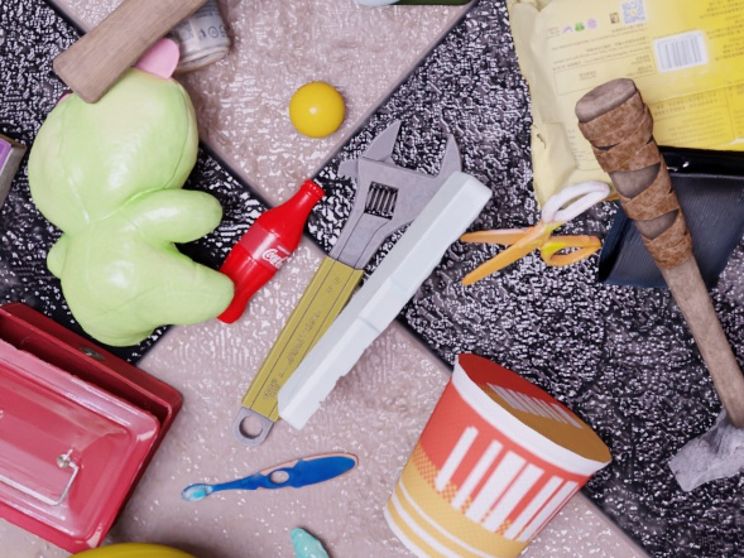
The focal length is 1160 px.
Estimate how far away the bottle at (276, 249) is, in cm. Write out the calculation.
Edges: (323, 189), (217, 317)
True size ~ 12.0 cm
Size in pixels = sqrt((323 - 217)**2 + (317 - 189)**2) = 166 px
Depth = focal length * true size / size in pixels = 1160 * 12.0 / 166 = 83.9 cm
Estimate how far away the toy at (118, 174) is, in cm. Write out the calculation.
Edges: (69, 95), (138, 345)
True size ~ 17.9 cm
Size in pixels = sqrt((138 - 69)**2 + (345 - 95)**2) = 259 px
Depth = focal length * true size / size in pixels = 1160 * 17.9 / 259 = 80.2 cm
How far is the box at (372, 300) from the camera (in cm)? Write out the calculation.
Edges: (476, 180), (283, 419)
True size ~ 20.9 cm
Size in pixels = sqrt((476 - 283)**2 + (419 - 180)**2) = 307 px
Depth = focal length * true size / size in pixels = 1160 * 20.9 / 307 = 79.0 cm
